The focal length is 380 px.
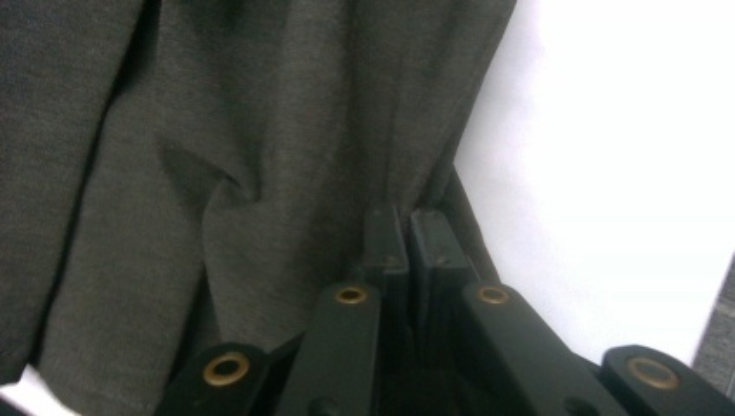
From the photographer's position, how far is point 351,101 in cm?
11.4

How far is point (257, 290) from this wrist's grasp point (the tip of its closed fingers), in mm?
46

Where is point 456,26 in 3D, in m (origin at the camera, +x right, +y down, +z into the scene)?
(0.026, -0.052, 0.108)

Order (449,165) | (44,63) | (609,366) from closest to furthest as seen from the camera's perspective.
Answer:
(609,366) < (449,165) < (44,63)

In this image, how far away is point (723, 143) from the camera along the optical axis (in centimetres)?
13.9

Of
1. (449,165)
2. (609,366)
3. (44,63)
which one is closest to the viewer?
(609,366)

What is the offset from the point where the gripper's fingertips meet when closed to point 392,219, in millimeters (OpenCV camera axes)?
(-2, -4, -16)

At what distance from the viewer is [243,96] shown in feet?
0.43

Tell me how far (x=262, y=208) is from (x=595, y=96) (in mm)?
133

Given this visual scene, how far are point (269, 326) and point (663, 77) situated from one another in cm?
17.0

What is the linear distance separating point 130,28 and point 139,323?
107 millimetres

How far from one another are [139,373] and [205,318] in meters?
0.03

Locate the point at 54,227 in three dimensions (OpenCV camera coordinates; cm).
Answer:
(-11.9, 0.8, 14.2)

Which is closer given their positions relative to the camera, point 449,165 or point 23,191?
point 449,165

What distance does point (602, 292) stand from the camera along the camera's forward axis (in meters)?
0.14

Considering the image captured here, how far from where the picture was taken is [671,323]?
0.13 meters

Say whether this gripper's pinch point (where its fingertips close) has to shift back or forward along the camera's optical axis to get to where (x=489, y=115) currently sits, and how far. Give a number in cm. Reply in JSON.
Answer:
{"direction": "forward", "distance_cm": 3.8}

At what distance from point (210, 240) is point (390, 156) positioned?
0.07 metres

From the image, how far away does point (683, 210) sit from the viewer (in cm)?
13.8

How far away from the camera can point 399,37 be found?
0.11 metres

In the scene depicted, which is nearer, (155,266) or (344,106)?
(344,106)

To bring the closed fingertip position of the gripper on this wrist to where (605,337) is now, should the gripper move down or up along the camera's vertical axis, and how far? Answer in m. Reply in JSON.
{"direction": "down", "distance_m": 0.040}

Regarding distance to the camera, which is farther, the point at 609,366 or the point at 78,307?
the point at 78,307

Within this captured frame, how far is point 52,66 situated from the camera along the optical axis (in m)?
0.13

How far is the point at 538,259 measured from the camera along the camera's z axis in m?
0.14

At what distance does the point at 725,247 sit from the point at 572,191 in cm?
5.5

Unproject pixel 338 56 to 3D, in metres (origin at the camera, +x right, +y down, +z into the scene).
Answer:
(-0.008, -0.044, 0.110)
